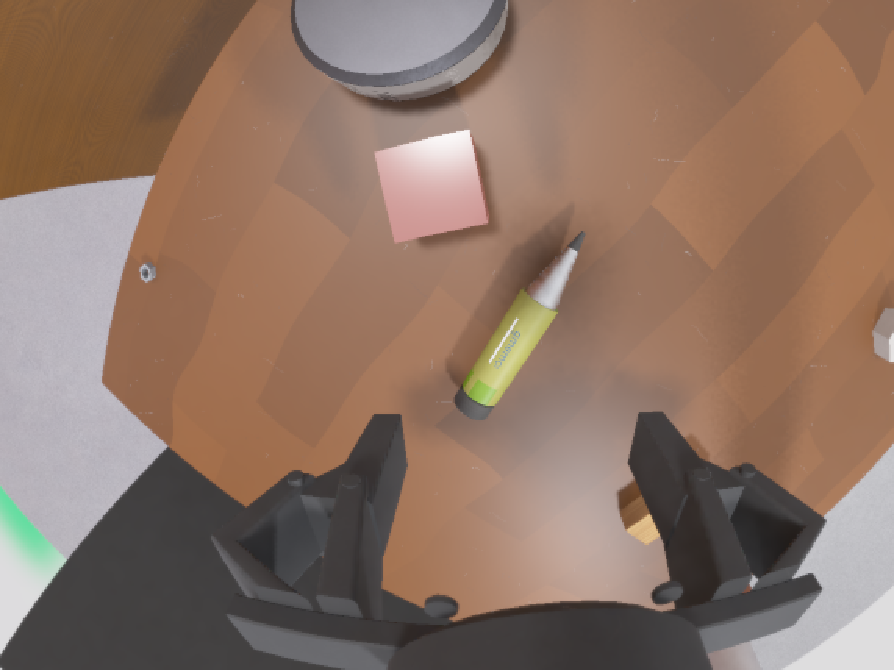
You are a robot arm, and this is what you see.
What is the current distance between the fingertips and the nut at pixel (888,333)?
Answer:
~25.1cm
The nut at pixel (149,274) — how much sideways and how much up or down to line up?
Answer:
left 20.4cm, up 5.0cm
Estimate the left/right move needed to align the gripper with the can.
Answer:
left 4.1cm
